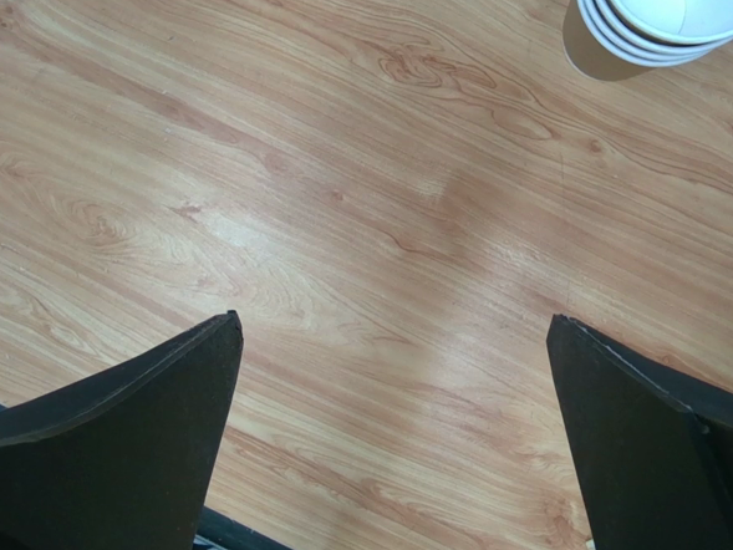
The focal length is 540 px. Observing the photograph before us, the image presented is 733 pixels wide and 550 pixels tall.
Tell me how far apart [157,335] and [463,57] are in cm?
30.3

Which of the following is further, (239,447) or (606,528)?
(239,447)

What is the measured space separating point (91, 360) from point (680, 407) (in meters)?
0.433

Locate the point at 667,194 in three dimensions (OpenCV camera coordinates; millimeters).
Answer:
(210, -56, 359)

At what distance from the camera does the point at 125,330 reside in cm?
41.8

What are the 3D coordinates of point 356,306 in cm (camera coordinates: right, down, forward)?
(-0.7, 2.3, 39.4)

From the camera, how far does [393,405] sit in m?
0.400

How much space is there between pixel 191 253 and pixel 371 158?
0.151 m

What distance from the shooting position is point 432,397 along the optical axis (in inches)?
15.57

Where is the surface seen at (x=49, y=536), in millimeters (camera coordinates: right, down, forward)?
(-41, 34, 73)

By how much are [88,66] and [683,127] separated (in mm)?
426

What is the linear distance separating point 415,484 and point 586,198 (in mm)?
245

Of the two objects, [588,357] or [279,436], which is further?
[279,436]

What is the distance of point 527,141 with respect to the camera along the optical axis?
36.6cm

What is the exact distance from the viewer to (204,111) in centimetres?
39.1

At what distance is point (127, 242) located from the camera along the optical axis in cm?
40.9

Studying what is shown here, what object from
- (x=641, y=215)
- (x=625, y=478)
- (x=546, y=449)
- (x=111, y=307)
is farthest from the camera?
(x=111, y=307)

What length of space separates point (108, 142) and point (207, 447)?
343 mm

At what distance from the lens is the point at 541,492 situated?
1.292 feet

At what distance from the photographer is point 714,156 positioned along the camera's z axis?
13.86 inches

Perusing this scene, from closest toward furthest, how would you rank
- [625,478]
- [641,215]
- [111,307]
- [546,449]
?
[625,478] → [641,215] → [546,449] → [111,307]

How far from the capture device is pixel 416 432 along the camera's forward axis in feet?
1.313

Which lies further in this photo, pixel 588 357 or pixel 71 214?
pixel 71 214
